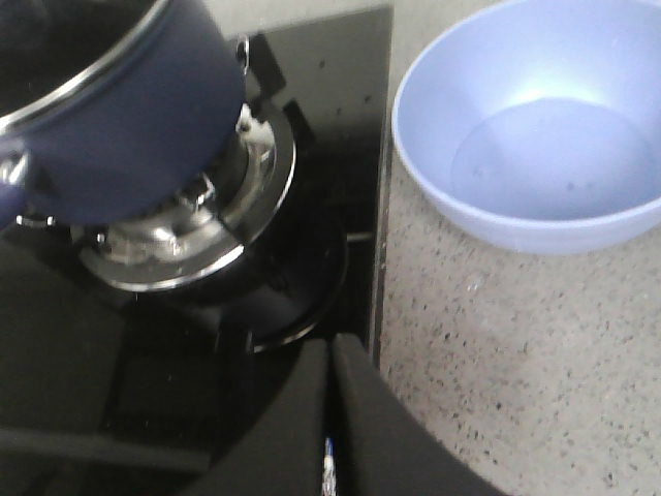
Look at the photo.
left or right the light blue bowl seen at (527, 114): right
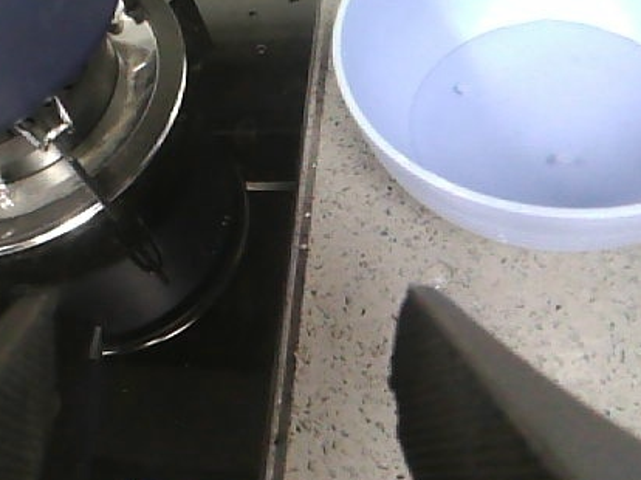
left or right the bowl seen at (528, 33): right
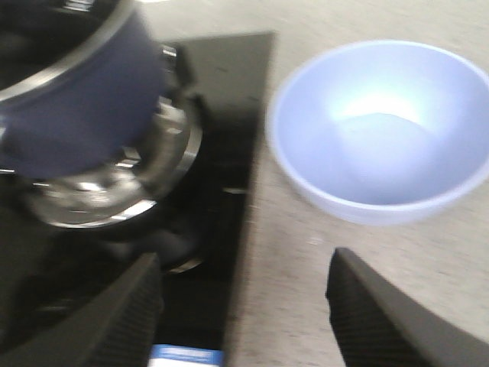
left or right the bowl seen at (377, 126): right
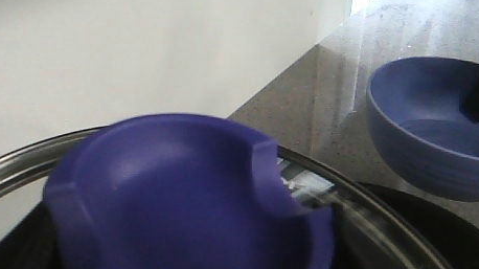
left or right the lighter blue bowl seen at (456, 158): right
